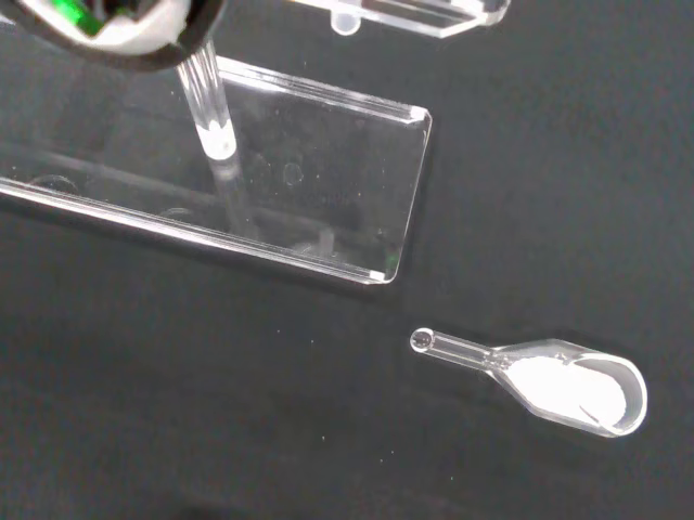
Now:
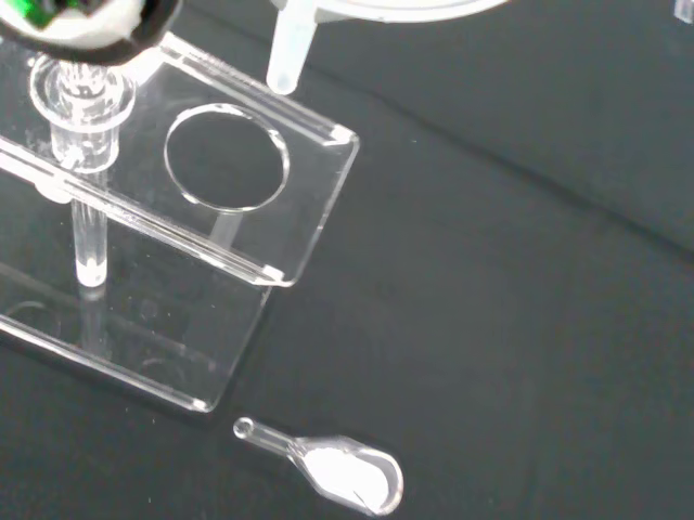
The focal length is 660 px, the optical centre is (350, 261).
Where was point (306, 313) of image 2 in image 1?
[481, 188]
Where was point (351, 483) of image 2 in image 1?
[576, 398]
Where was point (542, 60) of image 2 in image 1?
out of view
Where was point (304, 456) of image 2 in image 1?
[507, 369]
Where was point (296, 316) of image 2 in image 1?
[469, 194]
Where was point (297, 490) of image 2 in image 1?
[504, 411]
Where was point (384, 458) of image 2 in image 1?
[617, 363]
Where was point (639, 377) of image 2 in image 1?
out of view
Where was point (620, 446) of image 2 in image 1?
out of view
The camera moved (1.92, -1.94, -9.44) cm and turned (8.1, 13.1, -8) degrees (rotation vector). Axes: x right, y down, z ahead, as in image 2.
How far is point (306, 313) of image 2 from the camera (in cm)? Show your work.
Same point in image 1: (481, 188)
Lens distortion: small
Without the rotation = (481, 188) rotated by (-8.1, -13.1, 8) degrees = (331, 290)
Disparity in x = 331 − 306 = 25 px
Pixels from centre = 331 − 350 = -19 px
Depth = (focal length × move right − pixels from centre × move ahead) ÷ disparity = (660 × 1.92 − (-19) × (-9.44)) ÷ 25 = (1267.2 − 179.36) ÷ 25 = 1087.84 ÷ 25 = 43.5 cm
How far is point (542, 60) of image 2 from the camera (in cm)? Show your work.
Same point in image 1: out of view, so can't triangulate
Estimated depth ≈ 61.9 cm
